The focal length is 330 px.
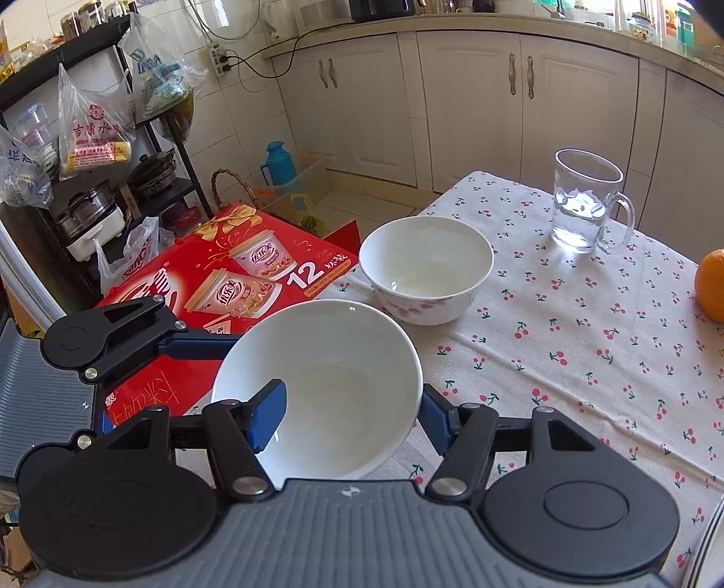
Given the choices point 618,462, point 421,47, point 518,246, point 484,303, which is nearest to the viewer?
point 618,462

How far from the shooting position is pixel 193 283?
1.444 ft

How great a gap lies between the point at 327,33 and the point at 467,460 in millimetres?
1505

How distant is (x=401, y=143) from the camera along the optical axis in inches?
49.70

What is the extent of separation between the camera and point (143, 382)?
331 millimetres

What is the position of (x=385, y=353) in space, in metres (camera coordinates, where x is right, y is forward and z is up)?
(0.016, 0.150, -0.019)

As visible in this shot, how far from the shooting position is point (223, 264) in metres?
0.454

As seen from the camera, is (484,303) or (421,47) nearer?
(484,303)

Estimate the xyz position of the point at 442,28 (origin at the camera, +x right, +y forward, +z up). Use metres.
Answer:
(0.293, 0.764, 0.901)

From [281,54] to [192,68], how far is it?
2.298ft

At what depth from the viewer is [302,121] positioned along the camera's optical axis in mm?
1539

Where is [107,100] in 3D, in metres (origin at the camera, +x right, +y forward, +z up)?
(-0.747, 0.678, 0.649)

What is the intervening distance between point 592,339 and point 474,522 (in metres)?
0.268

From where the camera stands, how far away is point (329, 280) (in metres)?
0.385

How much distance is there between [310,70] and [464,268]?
1463 millimetres

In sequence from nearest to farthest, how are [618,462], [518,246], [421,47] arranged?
[618,462], [518,246], [421,47]

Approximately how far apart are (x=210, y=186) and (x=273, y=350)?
5.123ft

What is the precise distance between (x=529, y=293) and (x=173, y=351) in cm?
29.4

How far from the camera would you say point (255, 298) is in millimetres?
389

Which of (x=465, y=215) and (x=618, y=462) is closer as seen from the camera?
(x=618, y=462)

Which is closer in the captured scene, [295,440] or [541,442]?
[541,442]

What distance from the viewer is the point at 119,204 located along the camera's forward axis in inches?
37.45

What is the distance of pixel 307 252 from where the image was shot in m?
0.432
